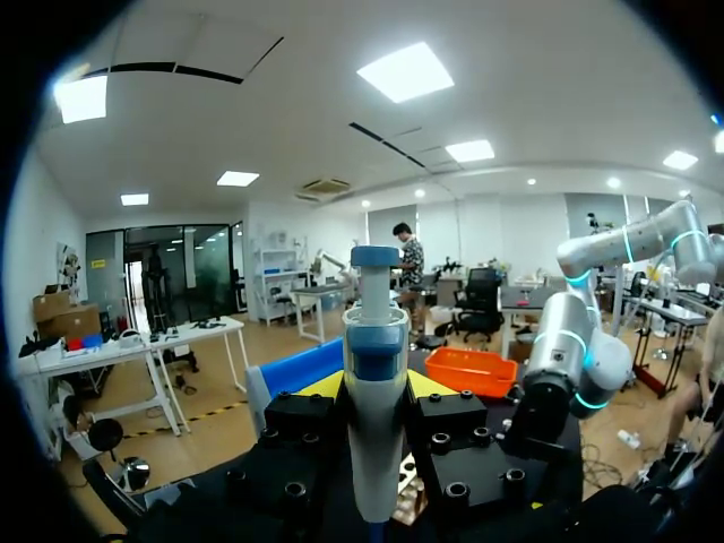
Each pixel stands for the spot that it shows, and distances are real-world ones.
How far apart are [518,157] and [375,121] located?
2.27m

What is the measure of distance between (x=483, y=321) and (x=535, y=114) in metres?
2.32

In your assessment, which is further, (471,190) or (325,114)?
(471,190)

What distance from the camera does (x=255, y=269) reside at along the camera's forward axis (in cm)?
445.9

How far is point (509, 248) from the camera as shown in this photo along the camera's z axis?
4.56 meters

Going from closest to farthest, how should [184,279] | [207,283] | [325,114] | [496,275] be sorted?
[325,114] → [496,275] → [184,279] → [207,283]

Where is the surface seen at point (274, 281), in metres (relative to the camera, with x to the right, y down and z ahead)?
(-2.047, -0.047, 4.647)

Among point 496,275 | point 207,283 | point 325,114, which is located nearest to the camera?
point 325,114

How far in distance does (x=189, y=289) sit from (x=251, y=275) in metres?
1.72

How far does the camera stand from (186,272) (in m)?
4.24

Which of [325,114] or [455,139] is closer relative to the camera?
[325,114]

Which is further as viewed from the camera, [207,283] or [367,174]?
[207,283]

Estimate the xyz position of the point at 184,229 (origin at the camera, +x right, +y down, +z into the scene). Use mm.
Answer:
(-4348, -1252, 4162)

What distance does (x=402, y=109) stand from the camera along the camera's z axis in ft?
6.23

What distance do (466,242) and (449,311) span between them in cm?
209.2

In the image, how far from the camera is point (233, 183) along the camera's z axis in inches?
126.63

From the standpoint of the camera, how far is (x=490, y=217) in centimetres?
470.6

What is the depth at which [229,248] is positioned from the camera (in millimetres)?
5110

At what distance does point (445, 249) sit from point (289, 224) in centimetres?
361.3

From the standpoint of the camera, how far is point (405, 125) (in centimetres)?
221.7

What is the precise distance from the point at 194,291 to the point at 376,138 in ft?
16.19

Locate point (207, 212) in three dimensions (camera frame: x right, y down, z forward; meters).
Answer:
(-3.970, -1.703, 4.547)

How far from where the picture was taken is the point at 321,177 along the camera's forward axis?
3.73 metres
